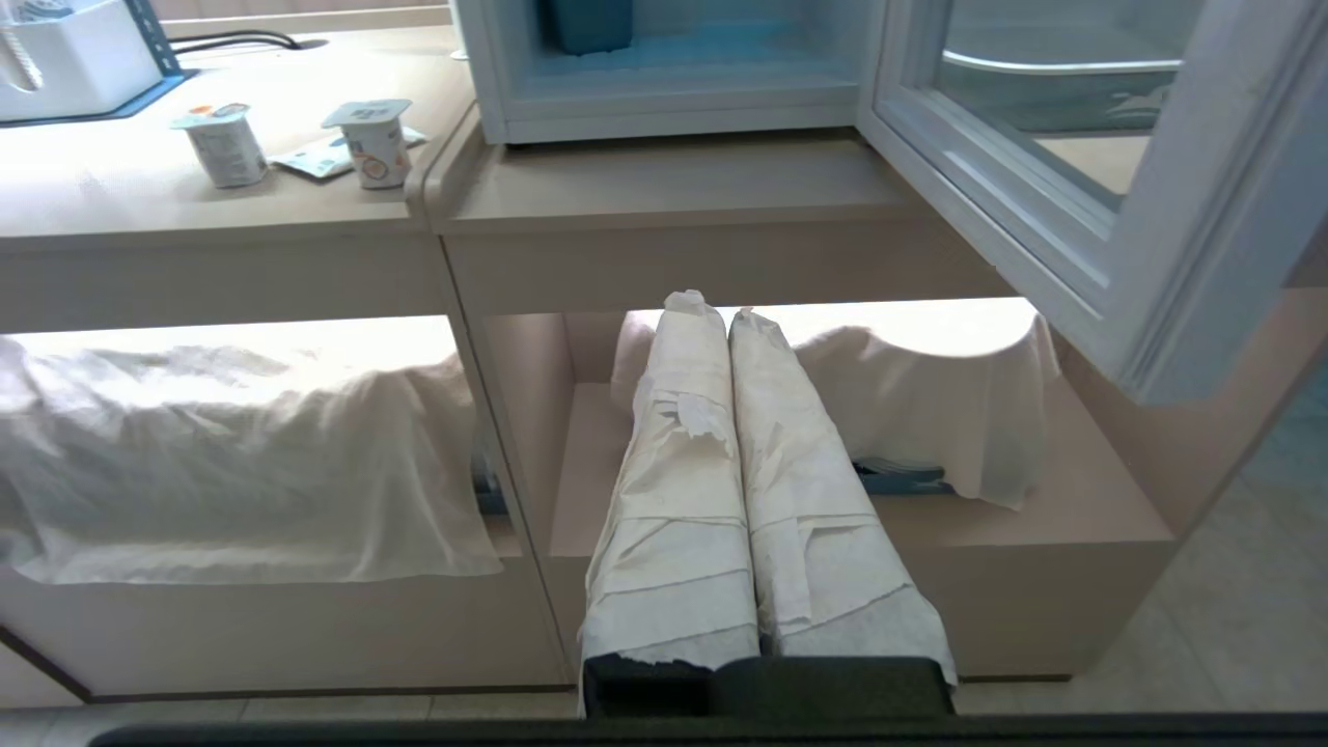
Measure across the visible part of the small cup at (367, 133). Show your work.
True size ≈ 7.4 cm
Edges: (367, 101), (367, 188)
Size in the image = 188 - 101 = 87 px
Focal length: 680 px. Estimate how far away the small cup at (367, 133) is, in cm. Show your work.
Depth = focal length * true size / size in the image = 680 * 7.4 / 87 = 57.8 cm
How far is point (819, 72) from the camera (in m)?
0.623
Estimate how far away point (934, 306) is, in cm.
81.7
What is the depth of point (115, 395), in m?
0.889
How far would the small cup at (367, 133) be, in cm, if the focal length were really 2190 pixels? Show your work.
Depth = focal length * true size / size in the image = 2190 * 7.4 / 87 = 186.3 cm
